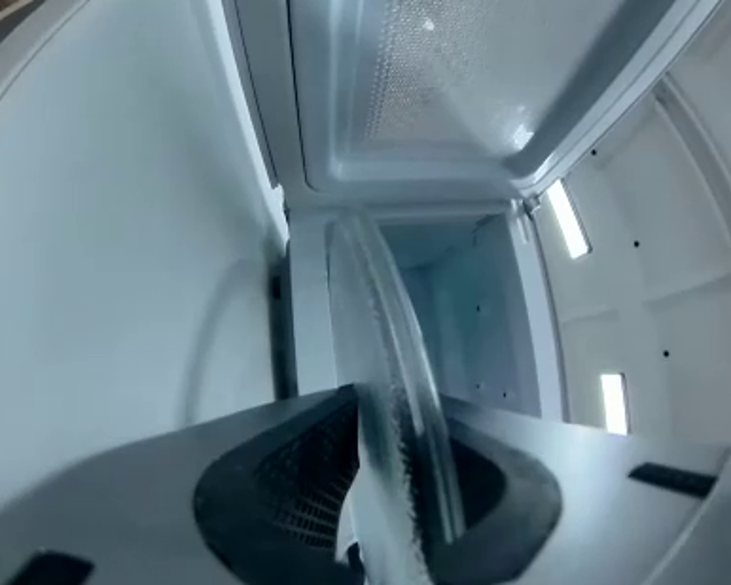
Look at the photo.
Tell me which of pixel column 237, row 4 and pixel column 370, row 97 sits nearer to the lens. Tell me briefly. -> pixel column 237, row 4
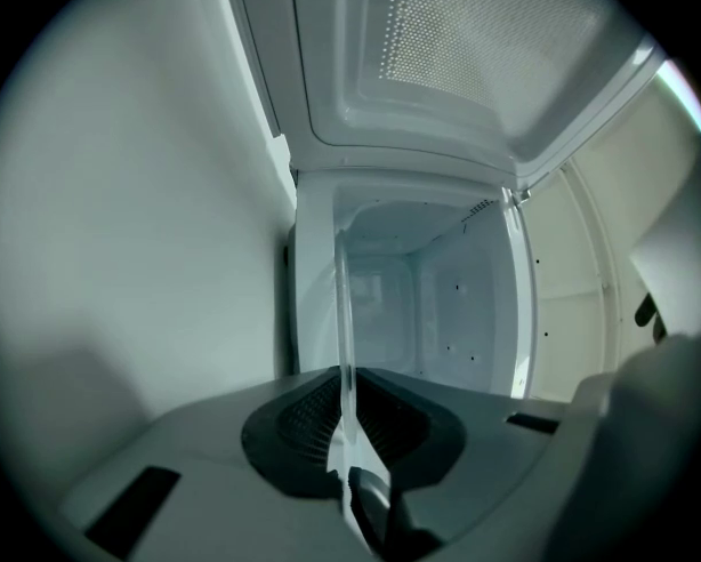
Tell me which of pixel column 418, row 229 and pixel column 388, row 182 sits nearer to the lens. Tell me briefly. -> pixel column 388, row 182
